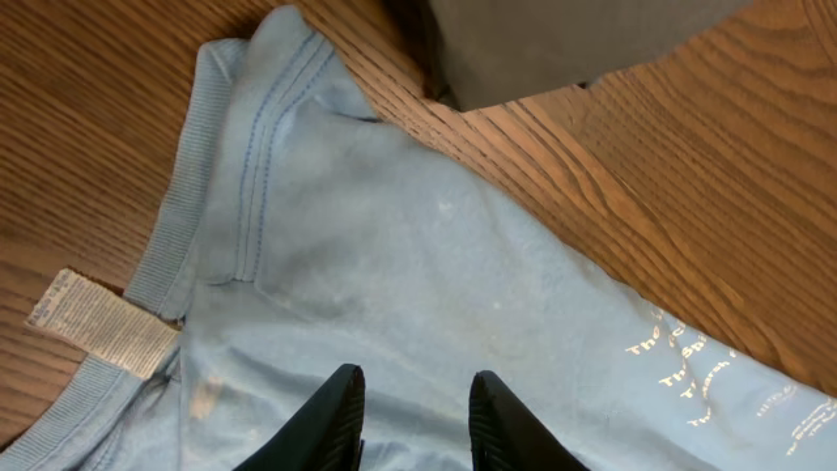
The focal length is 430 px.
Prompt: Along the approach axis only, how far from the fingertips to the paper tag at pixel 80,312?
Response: 0.064 m

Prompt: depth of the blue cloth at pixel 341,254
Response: 0.182 m

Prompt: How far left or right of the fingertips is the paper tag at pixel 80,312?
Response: left: 0.132 m

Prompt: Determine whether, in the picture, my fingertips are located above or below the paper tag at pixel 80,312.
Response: below

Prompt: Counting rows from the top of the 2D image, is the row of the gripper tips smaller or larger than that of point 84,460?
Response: smaller

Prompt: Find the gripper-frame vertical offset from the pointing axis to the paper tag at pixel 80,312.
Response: down: 0.027 m

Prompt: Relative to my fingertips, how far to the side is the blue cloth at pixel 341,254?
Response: left: 0.033 m

